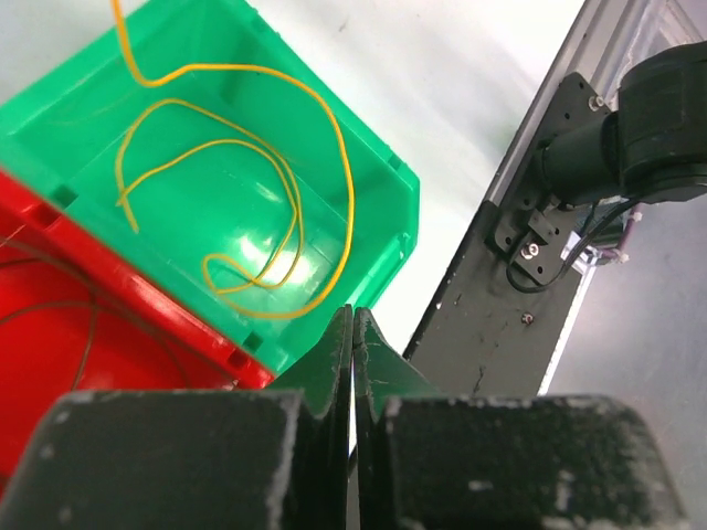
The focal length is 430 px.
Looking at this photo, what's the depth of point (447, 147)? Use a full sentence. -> From where the picture was taken, point (447, 147) is about 34.0 centimetres away.
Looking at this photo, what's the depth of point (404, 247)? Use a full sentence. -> From where the picture was taken, point (404, 247) is about 26.1 centimetres away.
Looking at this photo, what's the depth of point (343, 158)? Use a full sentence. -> From where the picture was taken, point (343, 158) is about 23.2 centimetres away.
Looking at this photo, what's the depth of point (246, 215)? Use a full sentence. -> From where the picture was taken, point (246, 215) is about 26.2 centimetres away.
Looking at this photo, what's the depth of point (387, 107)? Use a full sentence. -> From where the picture was taken, point (387, 107) is about 31.8 centimetres away.
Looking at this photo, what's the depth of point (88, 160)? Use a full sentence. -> From where the picture was taken, point (88, 160) is about 22.2 centimetres away.
